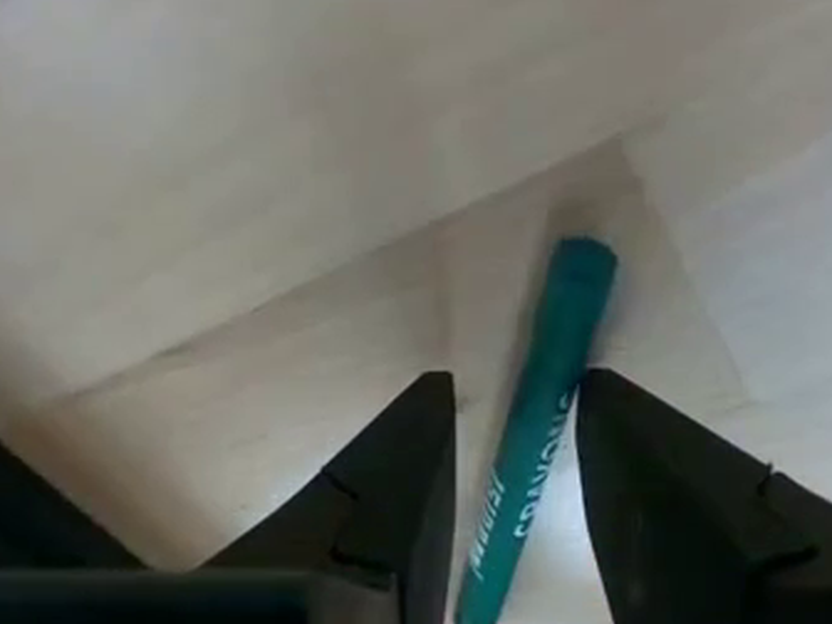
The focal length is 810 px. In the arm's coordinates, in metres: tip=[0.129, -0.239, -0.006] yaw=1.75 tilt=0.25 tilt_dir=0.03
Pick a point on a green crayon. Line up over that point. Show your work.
Green crayon: at (531, 437)
Spot straight below the gripper: (508, 387)
Error right in the picture: about 0.004 m
Error up in the picture: about -0.008 m
Picture right, in the arm's axes = (cos(yaw), sin(yaw)) = (cos(1.75), sin(1.75)) = (-0.178, 0.984)
Picture up, in the arm's axes = (-sin(yaw), cos(yaw)) = (-0.984, -0.178)
Move = error right * picture right + error up * picture up = 0.004 * (-0.178, 0.984) + (-0.008) * (-0.984, -0.178) = (0.007, 0.005) m
Target = tip + move = (0.129, -0.239) + (0.007, 0.005) = (0.136, -0.234) m
Length of the move = sqrt(0.007^2 + 0.005^2) = 0.009 m
Lined up to begin with (within 0.02 m)? 0.009 < 0.02, so yes
